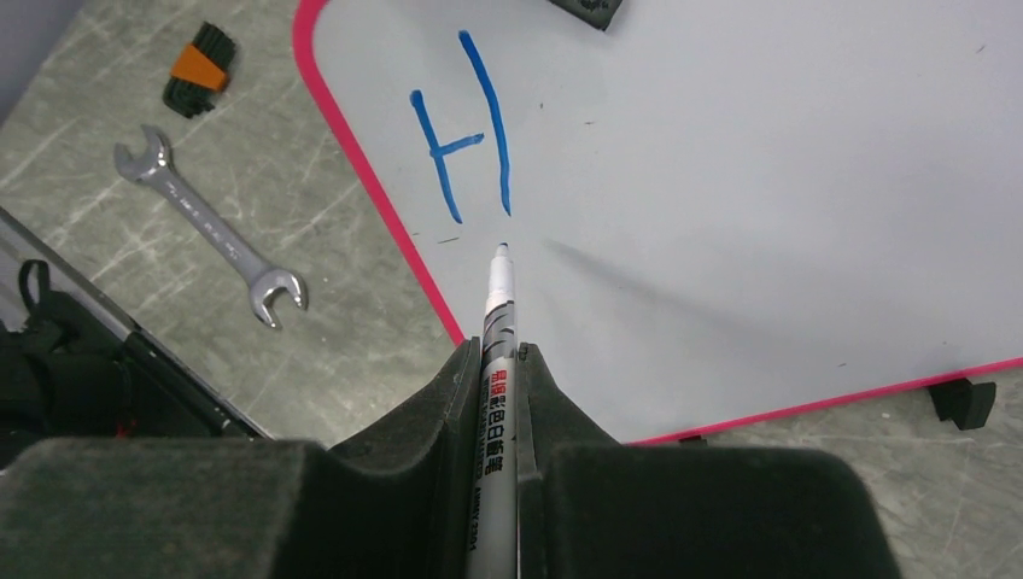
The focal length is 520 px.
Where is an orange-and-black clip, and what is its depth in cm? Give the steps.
Position in the image: (200, 79)
Endpoints: (178, 111), (224, 33)
Apparent size = √((224 - 178)² + (111 - 33)²) = 91 px
Actual size ≈ 7.4 cm
Depth = focal length × actual size / apparent size = 520 × 7.4 / 91 = 42.3 cm
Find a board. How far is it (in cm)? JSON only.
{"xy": [736, 168], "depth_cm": 19.8}
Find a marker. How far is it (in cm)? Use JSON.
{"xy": [491, 557], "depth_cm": 8.4}
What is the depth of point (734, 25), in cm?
16.4
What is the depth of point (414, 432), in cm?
8.1
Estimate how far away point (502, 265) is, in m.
0.175
